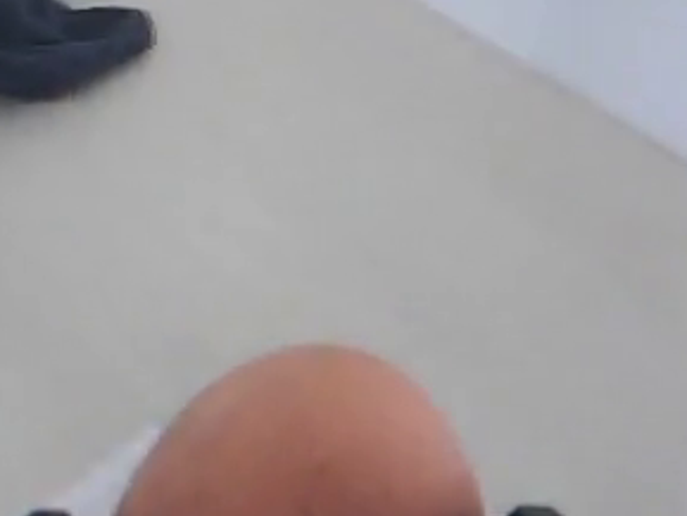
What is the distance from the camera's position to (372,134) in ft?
2.111

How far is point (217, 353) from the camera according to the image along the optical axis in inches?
19.57

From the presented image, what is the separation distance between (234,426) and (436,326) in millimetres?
407

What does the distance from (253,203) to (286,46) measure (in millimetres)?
171

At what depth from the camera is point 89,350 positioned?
1.625ft

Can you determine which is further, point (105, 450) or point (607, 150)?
point (607, 150)

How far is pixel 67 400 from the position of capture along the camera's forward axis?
1.542 ft

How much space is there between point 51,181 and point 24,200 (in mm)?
20

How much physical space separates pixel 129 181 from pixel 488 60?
24.1 centimetres

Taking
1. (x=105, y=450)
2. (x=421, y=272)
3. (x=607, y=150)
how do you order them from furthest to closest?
(x=607, y=150) > (x=421, y=272) > (x=105, y=450)

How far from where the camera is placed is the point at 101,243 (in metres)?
0.557

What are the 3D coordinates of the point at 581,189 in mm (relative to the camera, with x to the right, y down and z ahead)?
(121, -35, 607)

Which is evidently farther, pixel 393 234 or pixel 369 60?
pixel 369 60

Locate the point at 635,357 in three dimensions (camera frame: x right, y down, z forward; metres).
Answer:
(0.124, 0.043, 0.504)

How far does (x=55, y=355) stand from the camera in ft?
1.613

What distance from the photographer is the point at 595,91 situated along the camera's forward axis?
65.4 cm

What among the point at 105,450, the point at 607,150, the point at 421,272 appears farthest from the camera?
the point at 607,150

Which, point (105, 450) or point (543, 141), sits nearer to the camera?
point (105, 450)

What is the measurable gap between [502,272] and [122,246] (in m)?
0.180

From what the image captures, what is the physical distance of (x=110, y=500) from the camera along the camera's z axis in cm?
43.0

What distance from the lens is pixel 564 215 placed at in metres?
0.587

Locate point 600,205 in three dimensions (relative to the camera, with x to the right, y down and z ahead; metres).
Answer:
(0.129, -0.026, 0.596)

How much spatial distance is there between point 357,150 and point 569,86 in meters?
0.131
